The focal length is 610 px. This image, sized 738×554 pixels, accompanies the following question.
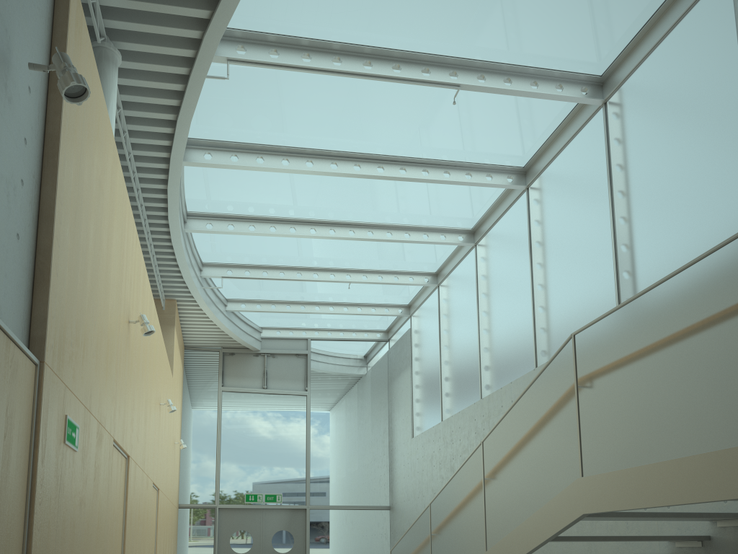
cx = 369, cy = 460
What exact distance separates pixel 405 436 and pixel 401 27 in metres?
8.31

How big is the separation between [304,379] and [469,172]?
704 centimetres

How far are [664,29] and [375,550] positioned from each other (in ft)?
34.8

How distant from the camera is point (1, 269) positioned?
2421 mm

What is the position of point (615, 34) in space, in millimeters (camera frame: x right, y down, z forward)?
(2393, -4134, 5954)

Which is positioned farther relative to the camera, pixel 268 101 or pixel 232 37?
pixel 268 101

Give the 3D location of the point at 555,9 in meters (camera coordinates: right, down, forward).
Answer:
(1.70, -4.12, 5.60)

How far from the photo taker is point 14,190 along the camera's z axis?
8.38 ft

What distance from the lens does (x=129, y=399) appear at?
547 centimetres

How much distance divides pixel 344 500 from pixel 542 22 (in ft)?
32.5

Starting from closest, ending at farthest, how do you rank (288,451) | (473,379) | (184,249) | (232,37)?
1. (232,37)
2. (184,249)
3. (473,379)
4. (288,451)

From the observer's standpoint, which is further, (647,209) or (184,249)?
(184,249)

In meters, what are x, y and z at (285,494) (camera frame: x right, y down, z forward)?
(-1.88, 0.76, 13.69)

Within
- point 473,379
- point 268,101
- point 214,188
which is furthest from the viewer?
point 473,379

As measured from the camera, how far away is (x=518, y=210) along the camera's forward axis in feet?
27.8

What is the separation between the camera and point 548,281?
25.1 ft

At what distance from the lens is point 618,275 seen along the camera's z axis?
631cm

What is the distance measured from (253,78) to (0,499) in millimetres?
5542

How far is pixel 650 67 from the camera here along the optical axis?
5.91m

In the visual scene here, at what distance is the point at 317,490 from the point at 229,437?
2286mm

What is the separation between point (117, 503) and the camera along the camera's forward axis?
5182 millimetres

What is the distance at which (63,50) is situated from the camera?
302 cm

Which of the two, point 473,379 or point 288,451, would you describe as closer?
point 473,379
